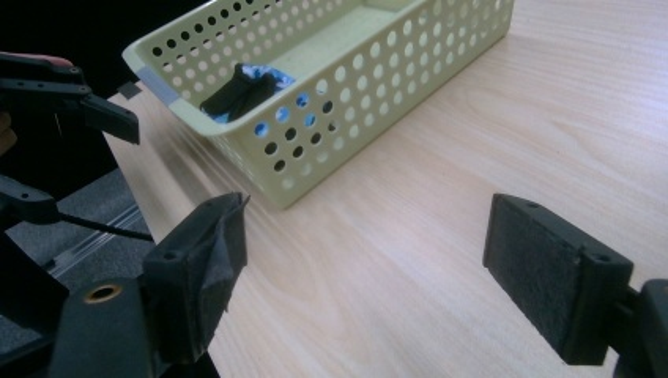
Between the spot at (x=495, y=35) and the spot at (x=457, y=248), the one that comes first in depth is the spot at (x=457, y=248).
Straight-line distance, the spot at (x=109, y=210) to the spot at (x=429, y=314): 1.494 m.
The photo places the spot at (x=402, y=347) at a depth of 0.168 m.
